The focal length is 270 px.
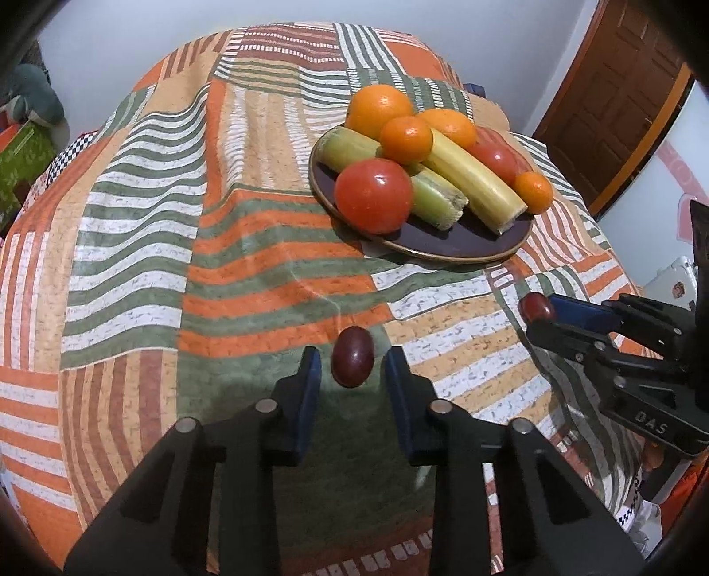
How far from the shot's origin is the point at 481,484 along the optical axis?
46mm

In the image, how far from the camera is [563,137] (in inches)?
52.04

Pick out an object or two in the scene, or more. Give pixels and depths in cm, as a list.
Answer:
- striped cloth (133, 248): 13.9 cm

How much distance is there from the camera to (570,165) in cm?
134.8

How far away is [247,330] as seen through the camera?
0.13 meters

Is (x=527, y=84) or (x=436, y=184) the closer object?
(x=436, y=184)

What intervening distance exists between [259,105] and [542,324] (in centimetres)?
32.5

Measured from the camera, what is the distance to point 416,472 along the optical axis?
9.9 centimetres

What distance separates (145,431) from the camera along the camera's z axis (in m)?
0.08

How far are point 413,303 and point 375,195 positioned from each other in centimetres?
6.2

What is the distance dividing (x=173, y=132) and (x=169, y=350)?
244mm

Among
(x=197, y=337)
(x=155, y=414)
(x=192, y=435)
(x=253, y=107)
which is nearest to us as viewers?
(x=192, y=435)

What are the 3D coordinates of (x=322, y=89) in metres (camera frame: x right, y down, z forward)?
(-0.046, -0.273, 0.306)

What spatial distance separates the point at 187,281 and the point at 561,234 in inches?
13.02

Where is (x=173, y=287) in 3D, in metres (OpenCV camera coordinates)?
(-0.103, 0.001, 0.130)

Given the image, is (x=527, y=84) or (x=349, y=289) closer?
(x=349, y=289)

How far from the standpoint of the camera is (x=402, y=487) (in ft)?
0.31

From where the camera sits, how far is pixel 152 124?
0.642 ft
